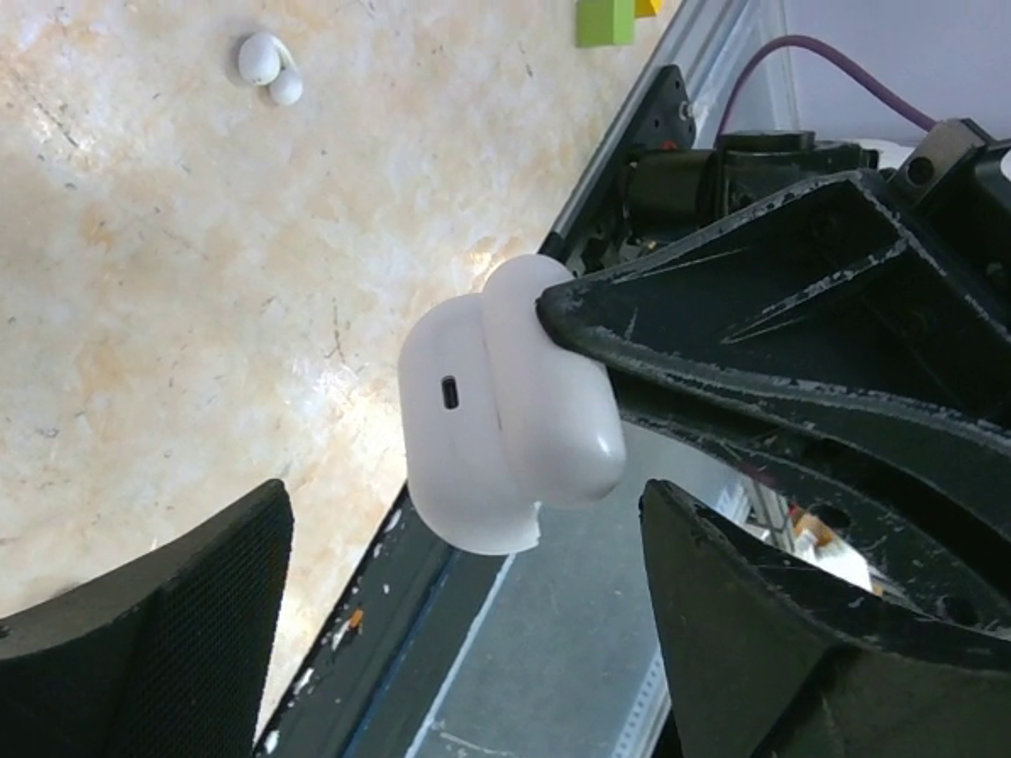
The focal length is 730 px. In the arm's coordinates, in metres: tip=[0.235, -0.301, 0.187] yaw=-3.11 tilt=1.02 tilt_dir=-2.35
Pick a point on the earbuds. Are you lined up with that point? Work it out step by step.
Earbuds: at (266, 68)
Where the gripper would land if it went straight down: (456, 497)
Gap right in the picture ≈ 0.070 m (as if seen from straight overhead; perspective puts the point's pixel left of the landing spot)
Gap up in the picture ≈ 0.112 m
Picture right, in the arm's axes = (cos(yaw), sin(yaw)) = (cos(-3.11), sin(-3.11)) = (-1.000, -0.032)
Picture up, in the arm's axes = (-sin(yaw), cos(yaw)) = (0.032, -1.000)
Move = gap right × picture right + gap up × picture up = 0.070 × (-1.000, -0.032) + 0.112 × (0.032, -1.000) = (-0.066, -0.114) m
Goal = tip + move = (0.235, -0.301) + (-0.066, -0.114) = (0.169, -0.415) m
Distance to move = √((-0.066)² + (-0.114)²) = 0.132 m
Lined up (within 0.02 m)? 0.132 ≥ 0.02, so no
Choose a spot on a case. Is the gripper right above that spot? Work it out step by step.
Case: at (500, 415)
Where the gripper would land if it went straight down: (456, 497)
Gap right in the picture ≈ 0.010 m
Gap up in the picture ≈ 0.017 m
Picture right, in the arm's axes = (cos(yaw), sin(yaw)) = (cos(-3.11), sin(-3.11)) = (-1.000, -0.032)
Picture up, in the arm's axes = (-sin(yaw), cos(yaw)) = (0.032, -1.000)
Move = gap right × picture right + gap up × picture up = 0.010 × (-1.000, -0.032) + 0.017 × (0.032, -1.000) = (-0.009, -0.017) m
Goal = tip + move = (0.235, -0.301) + (-0.009, -0.017) = (0.226, -0.318) m
Distance to move = √((-0.009)² + (-0.017)²) = 0.019 m
Lined up (within 0.02 m)? 0.019 < 0.02, so yes
